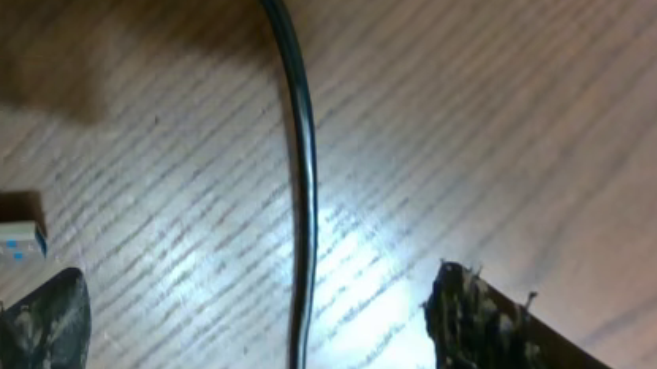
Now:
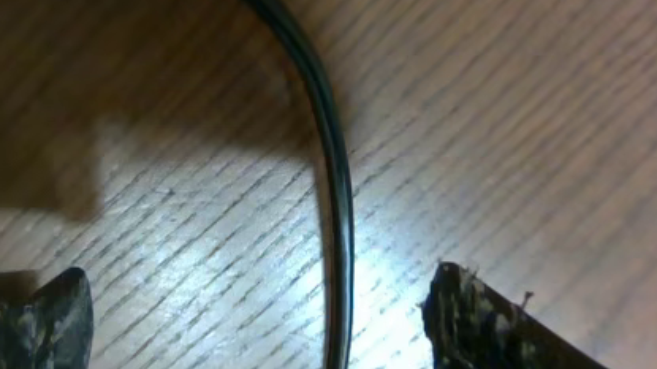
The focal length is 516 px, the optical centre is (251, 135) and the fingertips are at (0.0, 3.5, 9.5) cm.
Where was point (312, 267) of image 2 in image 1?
[282, 194]
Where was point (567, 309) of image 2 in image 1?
[510, 236]
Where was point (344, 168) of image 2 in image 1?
[307, 107]
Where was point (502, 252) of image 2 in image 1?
[451, 182]
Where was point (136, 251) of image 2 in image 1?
[127, 174]
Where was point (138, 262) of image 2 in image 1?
[128, 184]
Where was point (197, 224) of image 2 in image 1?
[180, 150]
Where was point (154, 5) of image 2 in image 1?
out of view
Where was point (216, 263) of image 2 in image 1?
[197, 187]
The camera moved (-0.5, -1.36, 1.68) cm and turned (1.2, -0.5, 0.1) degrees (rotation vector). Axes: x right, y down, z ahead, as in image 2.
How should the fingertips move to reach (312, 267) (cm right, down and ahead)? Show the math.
Same point in image 1: (282, 194)
Lens distortion: small
With the camera's turn undone = (282, 194) rotated by (-1.2, 0.5, -0.1) degrees = (287, 205)
Shift in y = 205 - 267 = -62 px
Pixels from centre = 205 - 135 = 70 px
Depth = (focal length * move down - pixels from centre * move ahead) / shift = (516 * (-1.36) - 70 * 1.68) / (-62) = (-701.76 - 117.6) / (-62) = -819.36 / (-62) = 13.2 cm
Right of the camera = (x - centre x) * depth / focal length = (312 - 251) * 13.2 / 516 = 1.6 cm
Down from the camera = (y - centre y) * depth / focal length = (267 - 135) * 13.2 / 516 = 3.4 cm
Offset = (right, down, depth) - fingertips = (1.6, 3.4, 13.2) - (0.0, 3.5, 9.5) = (1.6, -0.1, 3.7) cm
Is that point where the fingertips would close? no
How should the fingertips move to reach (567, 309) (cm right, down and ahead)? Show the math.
Same point in image 1: (510, 236)
Lens distortion: small
With the camera's turn undone = (510, 236) rotated by (-1.2, 0.5, -0.1) degrees = (517, 247)
Shift in y = 247 - 309 = -62 px
Pixels from centre = 247 - 135 = 112 px
Depth = (focal length * move down - pixels from centre * move ahead) / shift = (516 * (-1.36) - 112 * 1.68) / (-62) = (-701.76 - 188.16) / (-62) = -889.92 / (-62) = 14.4 cm
Right of the camera = (x - centre x) * depth / focal length = (567 - 251) * 14.4 / 516 = 8.8 cm
Down from the camera = (y - centre y) * depth / focal length = (309 - 135) * 14.4 / 516 = 4.9 cm
Offset = (right, down, depth) - fingertips = (8.8, 4.9, 14.4) - (0.0, 3.5, 9.5) = (8.8, 1.4, 4.9) cm
Is that point where the fingertips would close? no
